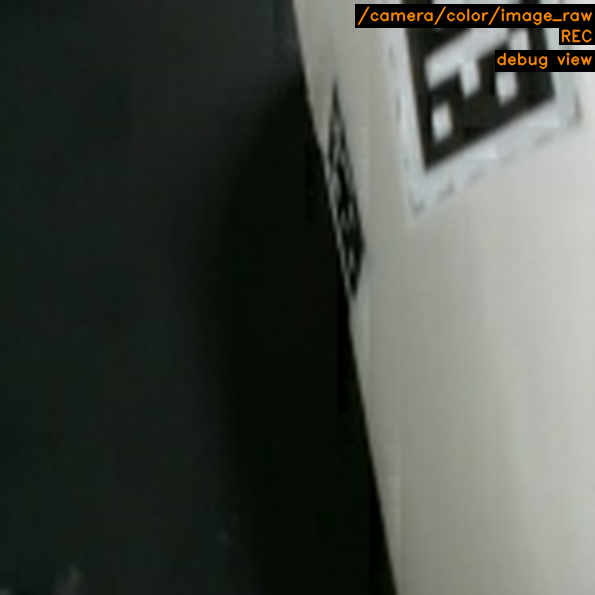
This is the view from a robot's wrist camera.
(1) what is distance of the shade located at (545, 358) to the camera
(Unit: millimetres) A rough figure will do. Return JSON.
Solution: {"value_mm": 84}
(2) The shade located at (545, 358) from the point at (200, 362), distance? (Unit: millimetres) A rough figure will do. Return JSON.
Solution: {"value_mm": 85}
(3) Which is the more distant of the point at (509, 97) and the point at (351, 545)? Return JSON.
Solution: {"value": "point at (351, 545)"}
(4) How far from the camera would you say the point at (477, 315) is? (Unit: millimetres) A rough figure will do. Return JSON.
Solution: {"value_mm": 90}
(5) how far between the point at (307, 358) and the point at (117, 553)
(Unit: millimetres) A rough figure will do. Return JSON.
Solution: {"value_mm": 48}
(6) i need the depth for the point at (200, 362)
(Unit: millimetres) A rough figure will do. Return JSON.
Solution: {"value_mm": 147}
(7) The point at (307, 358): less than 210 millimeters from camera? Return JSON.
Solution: {"value": true}
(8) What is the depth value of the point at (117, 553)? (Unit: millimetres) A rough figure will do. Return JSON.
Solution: {"value_mm": 134}
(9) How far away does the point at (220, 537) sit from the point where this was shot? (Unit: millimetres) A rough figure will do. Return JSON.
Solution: {"value_mm": 137}
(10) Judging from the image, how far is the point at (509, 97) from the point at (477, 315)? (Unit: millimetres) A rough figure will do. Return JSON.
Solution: {"value_mm": 19}
